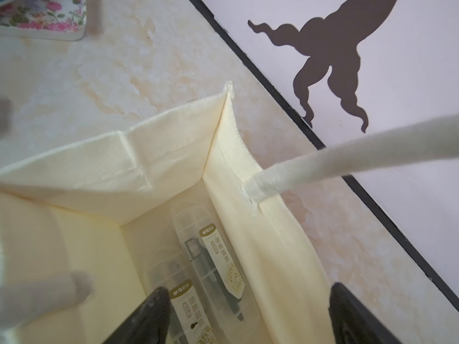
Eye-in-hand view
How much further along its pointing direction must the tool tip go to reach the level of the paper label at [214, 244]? 10.7 cm
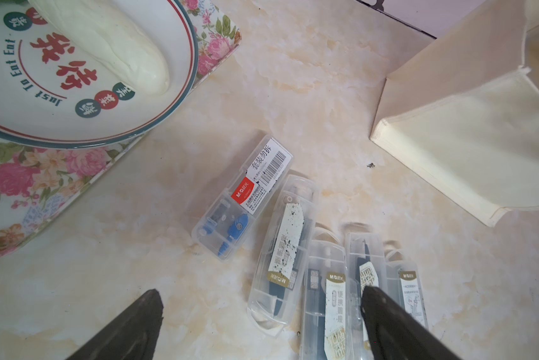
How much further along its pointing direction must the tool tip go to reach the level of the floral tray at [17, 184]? 8.3 cm
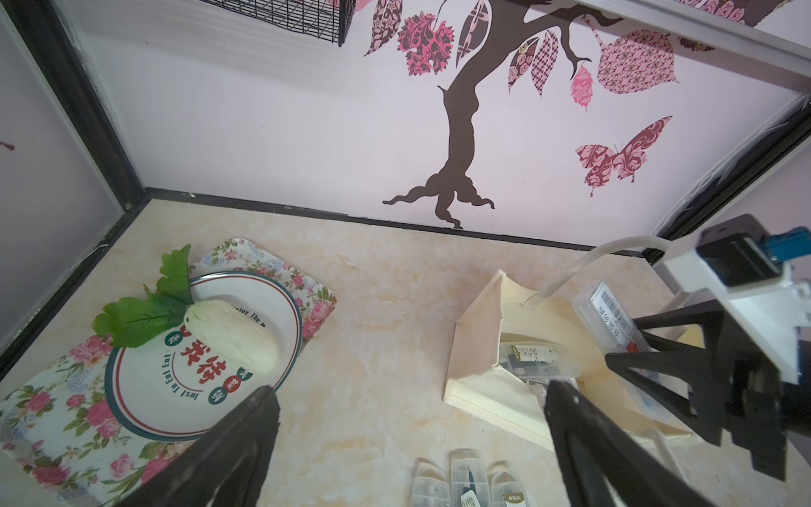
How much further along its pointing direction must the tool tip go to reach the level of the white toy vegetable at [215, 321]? 19.6 cm
